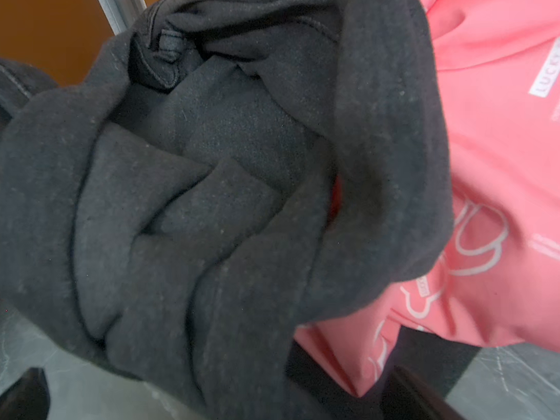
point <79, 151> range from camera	9 centimeters.
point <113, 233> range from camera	8 centimeters.
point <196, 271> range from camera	8 centimeters.
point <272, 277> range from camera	8 centimeters.
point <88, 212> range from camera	9 centimeters.
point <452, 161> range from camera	15 centimeters.
